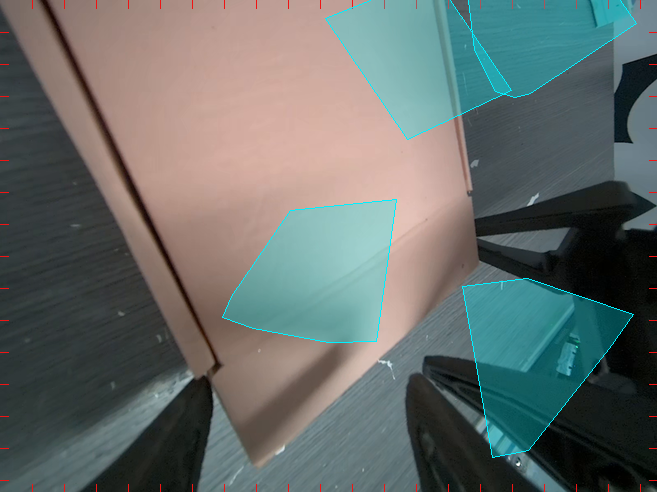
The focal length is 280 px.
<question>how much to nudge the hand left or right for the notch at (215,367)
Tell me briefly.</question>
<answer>2.7 cm to the left, approximately.</answer>
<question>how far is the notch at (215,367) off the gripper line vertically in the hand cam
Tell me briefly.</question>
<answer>I'd say 1.6 cm up.</answer>
